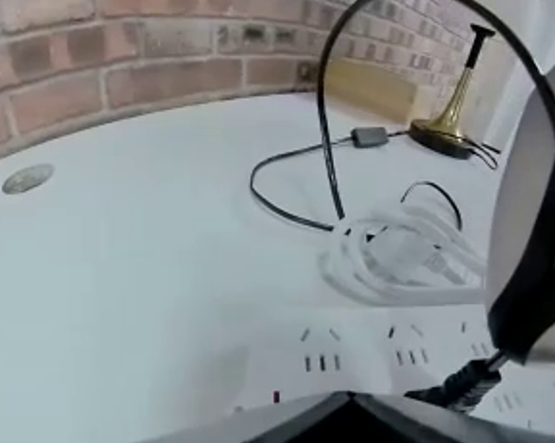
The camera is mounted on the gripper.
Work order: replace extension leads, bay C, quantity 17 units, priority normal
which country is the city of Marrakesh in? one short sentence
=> Marrakesh is in Morocco.
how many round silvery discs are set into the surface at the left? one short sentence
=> There is one round silvery disc at the left.
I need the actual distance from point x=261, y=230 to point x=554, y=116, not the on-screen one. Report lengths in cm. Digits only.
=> 19.8
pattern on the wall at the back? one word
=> Brick
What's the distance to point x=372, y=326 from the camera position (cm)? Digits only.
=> 14.3
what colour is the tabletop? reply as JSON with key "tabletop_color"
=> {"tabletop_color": "white"}
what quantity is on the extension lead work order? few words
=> 17 units
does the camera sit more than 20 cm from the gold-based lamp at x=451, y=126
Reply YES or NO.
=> YES
